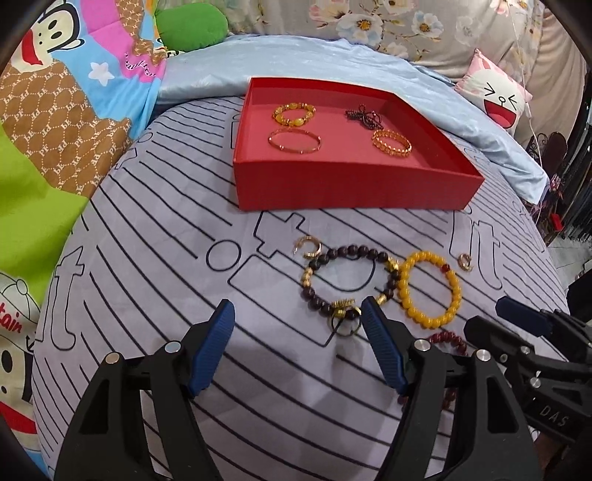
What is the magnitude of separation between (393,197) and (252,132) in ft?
0.59

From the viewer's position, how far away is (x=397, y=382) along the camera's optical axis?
6.3cm

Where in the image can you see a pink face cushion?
(496, 96)

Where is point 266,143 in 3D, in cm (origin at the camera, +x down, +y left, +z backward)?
(-10.9, 3.4, -23.8)

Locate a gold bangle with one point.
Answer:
[295,140]

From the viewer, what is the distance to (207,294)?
0.14 m

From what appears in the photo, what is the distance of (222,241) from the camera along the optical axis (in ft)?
0.53

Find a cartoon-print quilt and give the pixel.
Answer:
[55,110]

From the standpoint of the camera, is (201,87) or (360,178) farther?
(201,87)

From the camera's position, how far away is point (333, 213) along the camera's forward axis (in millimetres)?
185

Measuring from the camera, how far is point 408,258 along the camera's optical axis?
166mm

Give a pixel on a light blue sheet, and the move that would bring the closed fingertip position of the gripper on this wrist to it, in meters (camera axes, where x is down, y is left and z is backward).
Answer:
[407, 85], offset (-0.442, -0.292, -0.313)

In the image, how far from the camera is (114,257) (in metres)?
0.14

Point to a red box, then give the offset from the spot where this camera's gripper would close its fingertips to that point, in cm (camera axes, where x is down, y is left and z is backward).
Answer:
(352,188), offset (-7.4, -4.3, -3.8)

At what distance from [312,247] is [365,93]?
11.86 inches

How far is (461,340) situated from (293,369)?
127mm

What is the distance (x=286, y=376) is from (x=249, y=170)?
0.427ft

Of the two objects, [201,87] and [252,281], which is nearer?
[252,281]

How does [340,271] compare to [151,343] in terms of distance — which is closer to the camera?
[151,343]

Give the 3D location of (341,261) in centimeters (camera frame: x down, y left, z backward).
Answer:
(1.5, -3.2, -16.0)

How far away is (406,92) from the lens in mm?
385

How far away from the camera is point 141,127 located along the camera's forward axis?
269 millimetres

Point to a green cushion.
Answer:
[190, 24]
